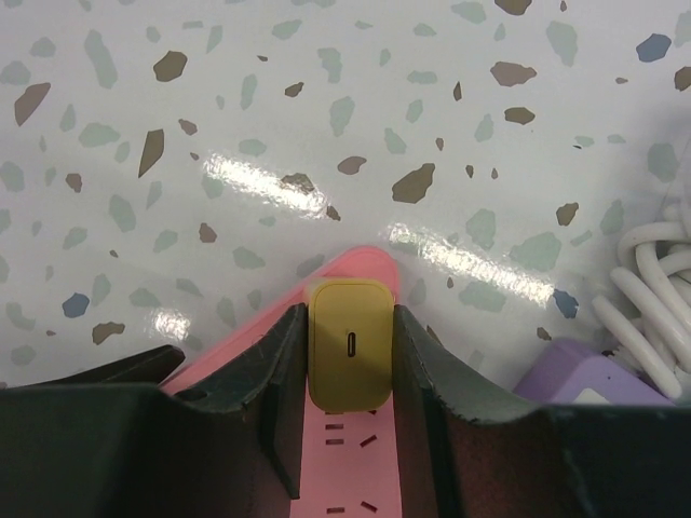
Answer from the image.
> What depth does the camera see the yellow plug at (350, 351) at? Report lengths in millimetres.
136 millimetres, roughly.
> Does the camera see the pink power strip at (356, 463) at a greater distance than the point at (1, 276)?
no
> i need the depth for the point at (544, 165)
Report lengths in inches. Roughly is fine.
Roughly 8 inches.
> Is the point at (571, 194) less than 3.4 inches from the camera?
no
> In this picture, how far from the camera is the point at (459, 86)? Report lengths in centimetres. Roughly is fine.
Roughly 20 centimetres from the viewpoint.
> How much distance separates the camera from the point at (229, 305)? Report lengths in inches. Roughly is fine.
Somewhere near 8 inches.
